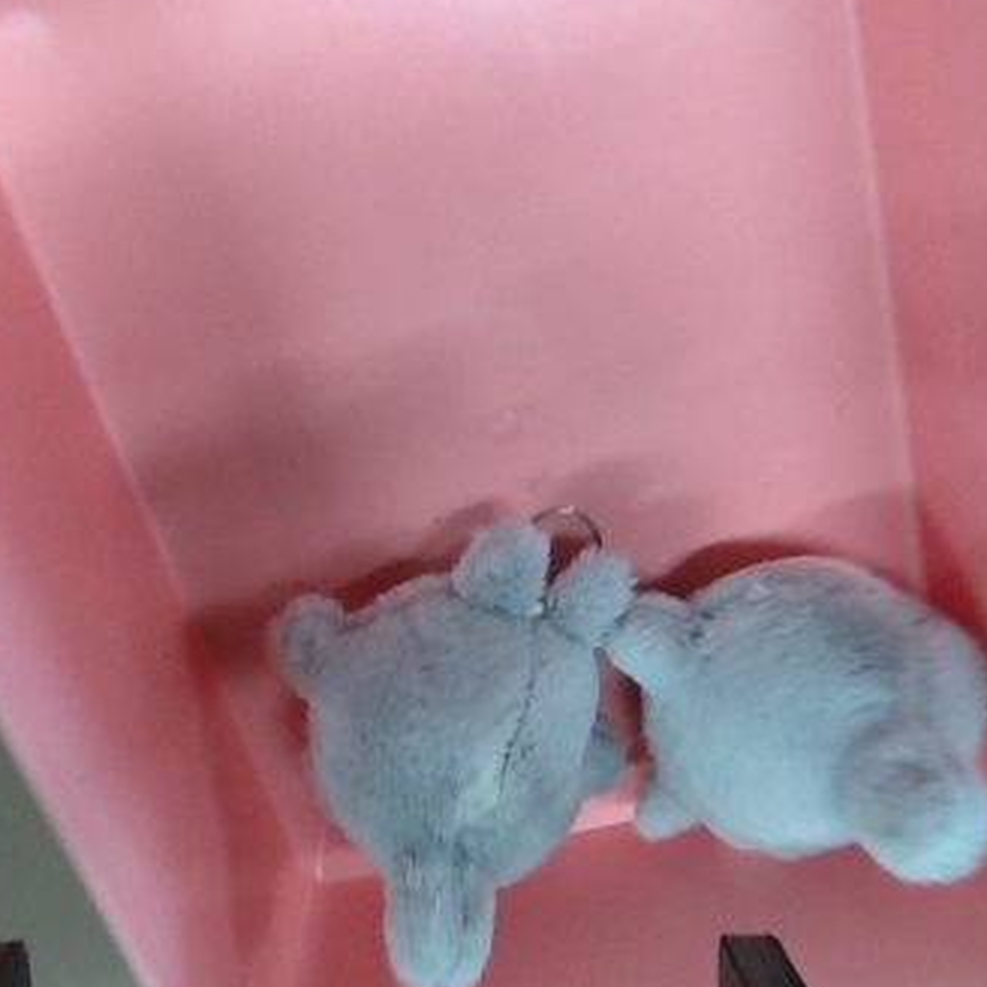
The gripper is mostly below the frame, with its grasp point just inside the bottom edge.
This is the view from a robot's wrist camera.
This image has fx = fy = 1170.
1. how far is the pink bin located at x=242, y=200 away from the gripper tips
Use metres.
~0.206 metres
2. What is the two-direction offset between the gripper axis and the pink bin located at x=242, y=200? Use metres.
left by 0.042 metres / up by 0.130 metres
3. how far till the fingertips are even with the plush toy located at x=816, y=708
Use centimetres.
~12.7 centimetres
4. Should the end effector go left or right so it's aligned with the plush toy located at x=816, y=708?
right
